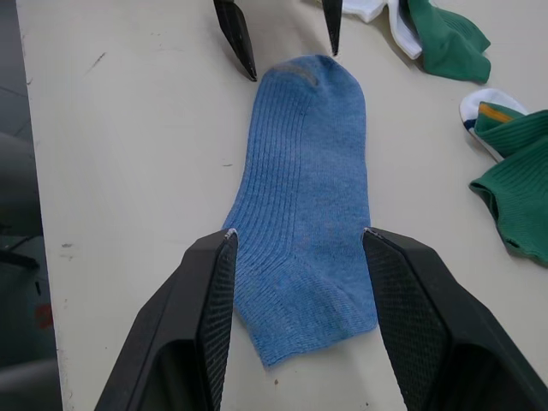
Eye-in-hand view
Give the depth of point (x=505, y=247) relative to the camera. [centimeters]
22.7 centimeters
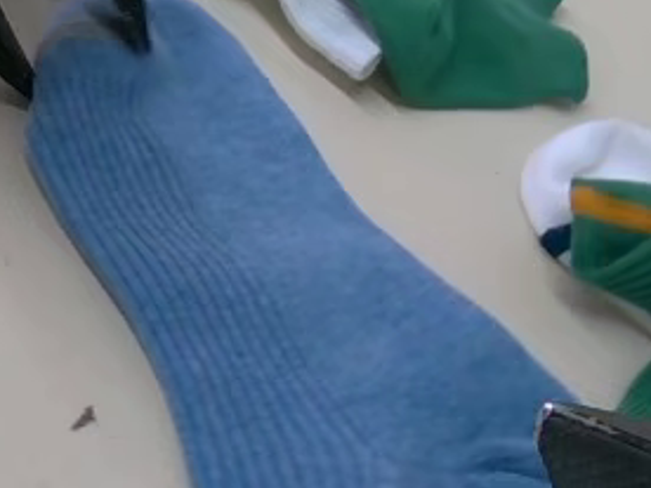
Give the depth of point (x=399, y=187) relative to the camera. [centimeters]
27.3 centimeters
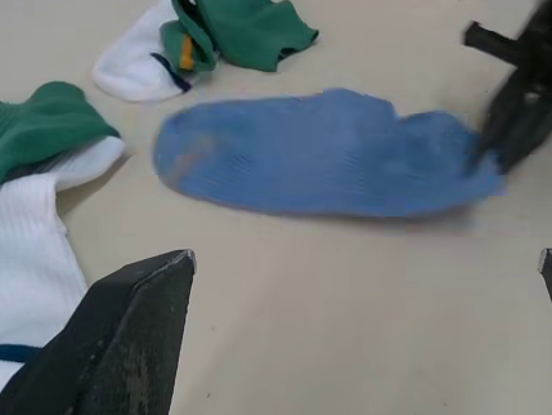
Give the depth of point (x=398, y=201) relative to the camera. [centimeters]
25.5 centimeters
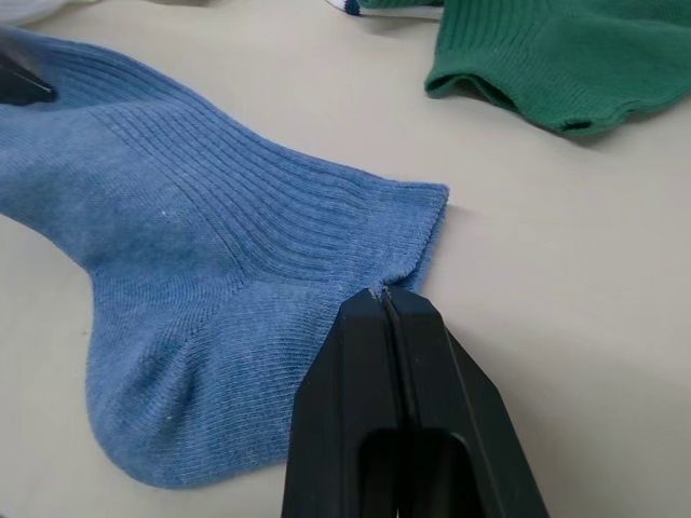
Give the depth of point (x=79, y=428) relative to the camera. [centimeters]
10.0 centimeters
